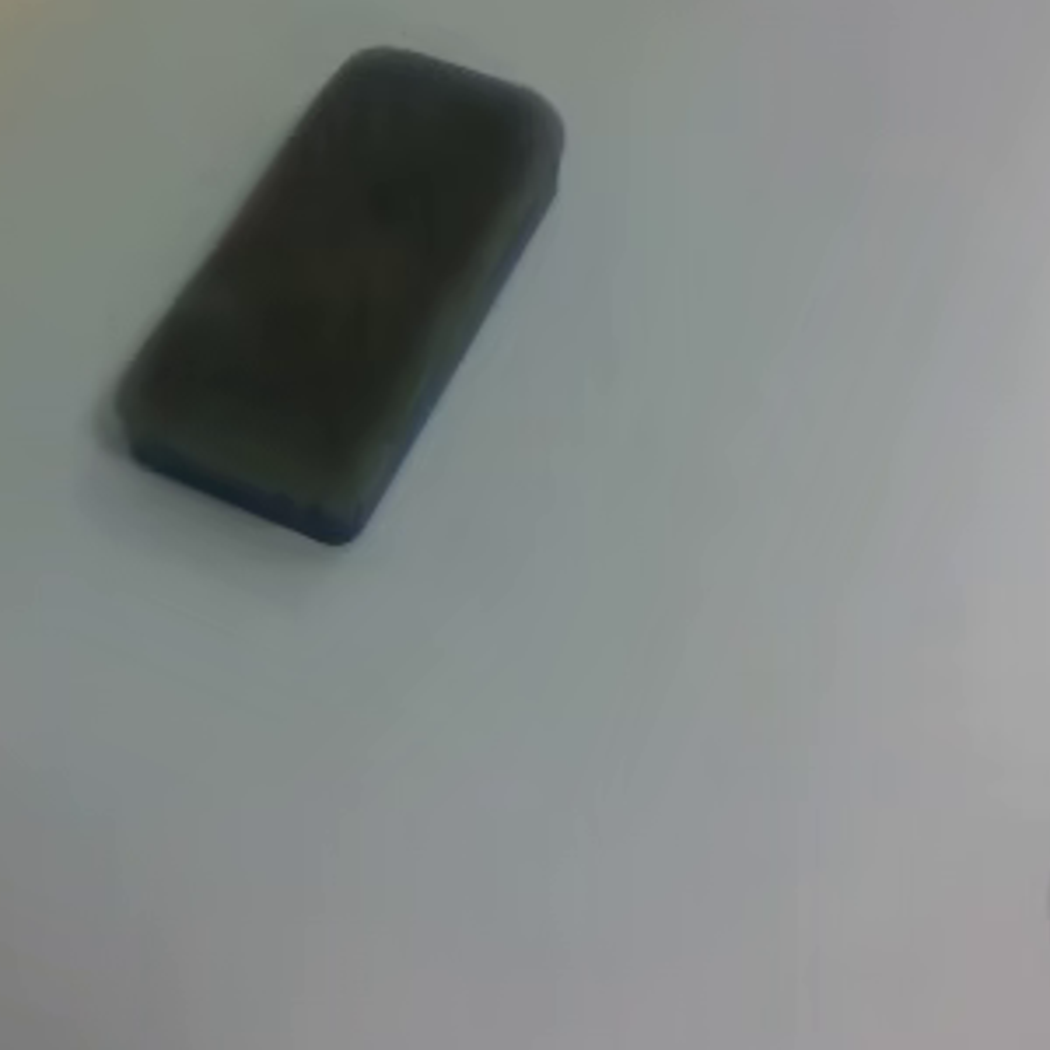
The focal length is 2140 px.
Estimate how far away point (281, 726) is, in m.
0.40
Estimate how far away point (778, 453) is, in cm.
43.0
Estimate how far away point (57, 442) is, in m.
0.43
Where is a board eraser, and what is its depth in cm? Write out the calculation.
Pixel: (288, 376)
Opposite edges: (236, 220), (463, 351)
Size in the image = √((463 − 236)² + (351 − 220)²) = 262 px
Real size ≈ 5.5 cm
Distance from the camera = focal length × real size ÷ size in the image = 2140 × 5.5 ÷ 262 = 44.9 cm
